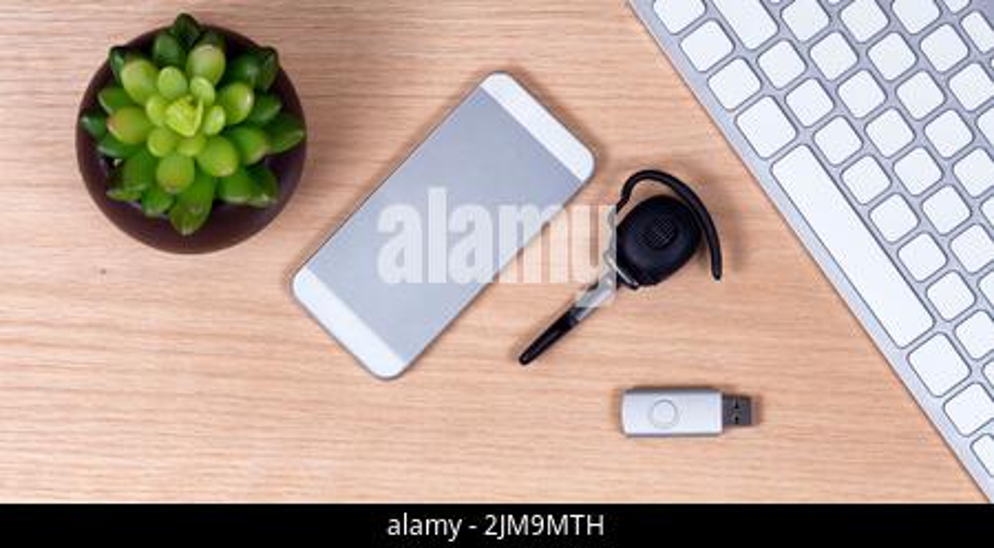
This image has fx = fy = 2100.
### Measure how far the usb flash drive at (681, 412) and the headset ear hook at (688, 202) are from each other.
85 millimetres

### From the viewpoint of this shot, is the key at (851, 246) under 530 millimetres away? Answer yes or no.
no

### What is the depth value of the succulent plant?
766 millimetres

